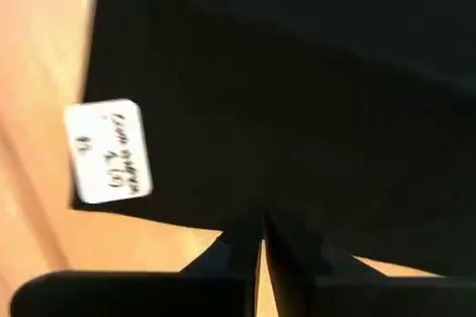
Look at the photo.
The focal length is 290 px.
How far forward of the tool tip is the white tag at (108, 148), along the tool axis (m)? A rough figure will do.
0.05 metres
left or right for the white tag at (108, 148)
left
